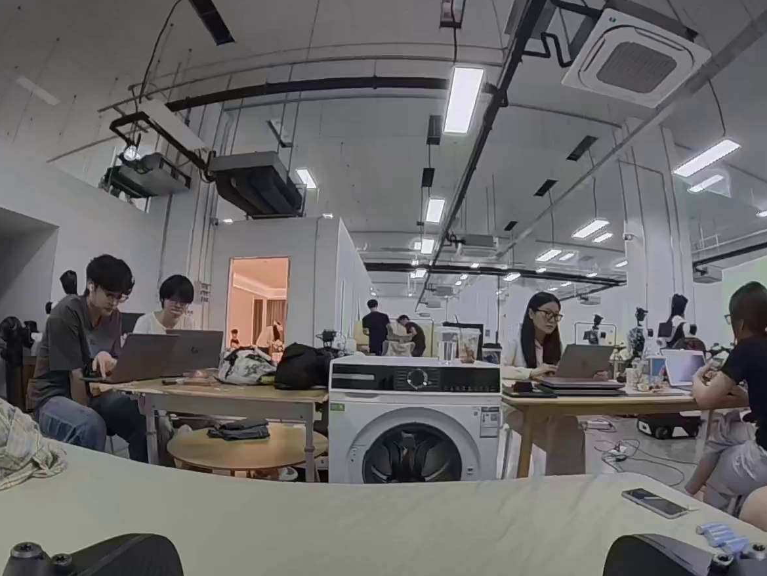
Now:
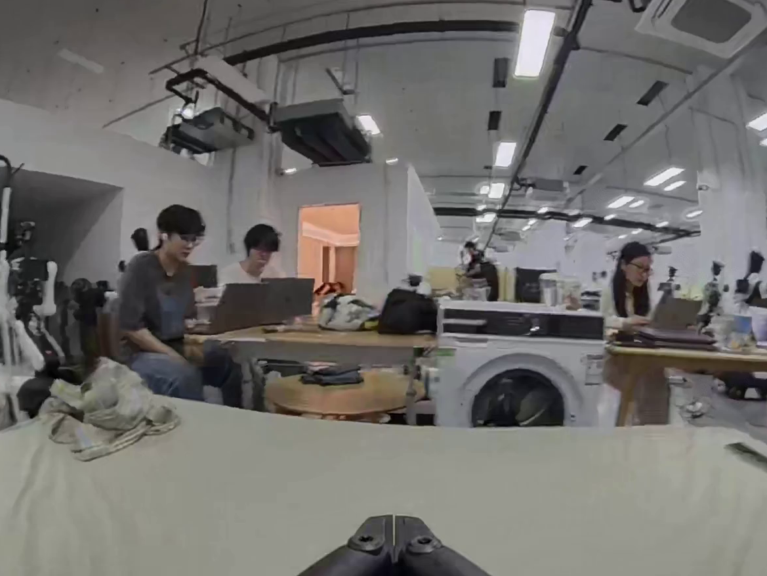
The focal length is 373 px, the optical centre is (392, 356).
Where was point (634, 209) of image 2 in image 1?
[564, 262]
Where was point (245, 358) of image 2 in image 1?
[151, 410]
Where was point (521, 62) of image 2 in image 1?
[450, 119]
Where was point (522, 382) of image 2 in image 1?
[422, 436]
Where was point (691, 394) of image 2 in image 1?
[615, 438]
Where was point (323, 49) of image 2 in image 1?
[264, 100]
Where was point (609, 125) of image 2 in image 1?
[539, 181]
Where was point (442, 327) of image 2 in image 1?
[332, 382]
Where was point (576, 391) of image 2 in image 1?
[472, 444]
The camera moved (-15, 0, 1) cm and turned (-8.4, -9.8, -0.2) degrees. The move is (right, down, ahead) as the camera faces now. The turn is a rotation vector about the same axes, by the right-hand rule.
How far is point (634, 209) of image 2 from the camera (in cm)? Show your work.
Same point in image 1: (564, 262)
Lens distortion: too large to triangulate
Depth: about 681.6 cm
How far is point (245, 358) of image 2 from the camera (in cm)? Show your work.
Same point in image 1: (151, 410)
Lens distortion: too large to triangulate
Depth: about 162.3 cm
